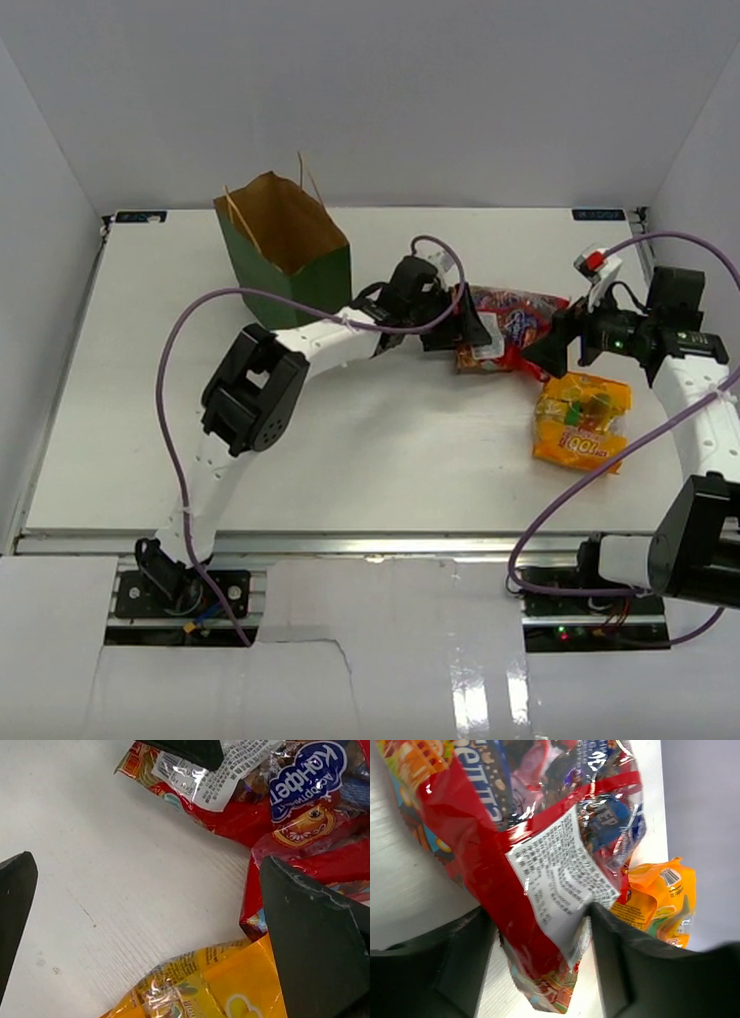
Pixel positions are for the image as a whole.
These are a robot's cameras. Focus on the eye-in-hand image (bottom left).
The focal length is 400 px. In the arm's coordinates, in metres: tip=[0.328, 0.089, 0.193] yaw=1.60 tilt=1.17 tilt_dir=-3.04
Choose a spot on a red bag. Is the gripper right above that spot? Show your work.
Red bag: at (327, 775)
Going straight down, the gripper lands at: (195, 901)
Error right in the image ≈ 0.089 m
Error up in the image ≈ 0.066 m
Image right, in the arm's axes = (cos(yaw), sin(yaw)) = (cos(1.60), sin(1.60)) = (-0.029, 1.000)
Image up, in the arm's axes = (-sin(yaw), cos(yaw)) = (-1.000, -0.029)
Move = error right × image right + error up × image up = 0.089 × (-0.029, 1.000) + 0.066 × (-1.000, -0.029) = (-0.069, 0.087) m
Goal = tip + move = (0.328, 0.089) + (-0.069, 0.087) = (0.259, 0.176) m
Distance to move = √((-0.069)² + 0.087²) = 0.111 m
Lined up (within 0.02 m)? 0.111 ≥ 0.02, so no
